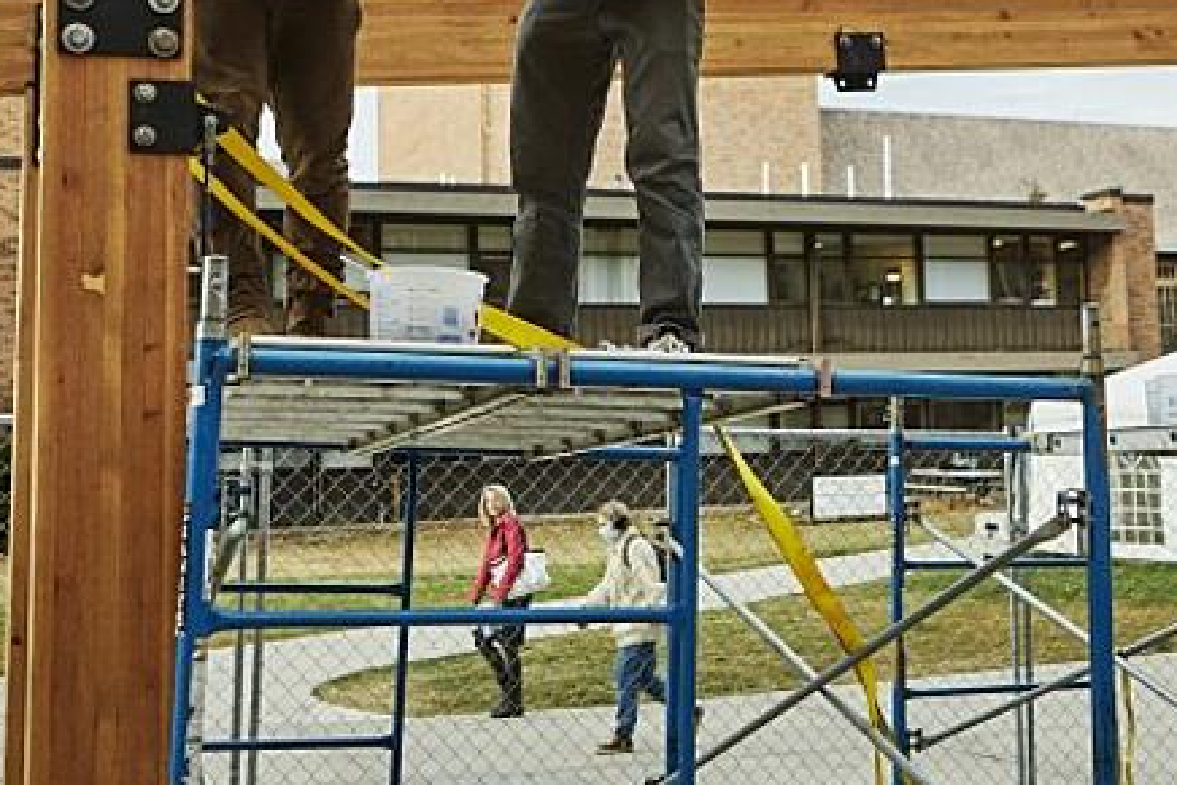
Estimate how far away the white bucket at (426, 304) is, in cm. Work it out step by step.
Endpoints: (368, 300), (483, 305)
Physical span ≈ 22.9 cm
Span in pixels = √((483 − 368)² + (305 − 300)²) = 115 px
Focal length ≈ 1750 px
Depth = focal length × physical span / span in pixels = 1750 × 22.9 / 115 = 348.5 cm
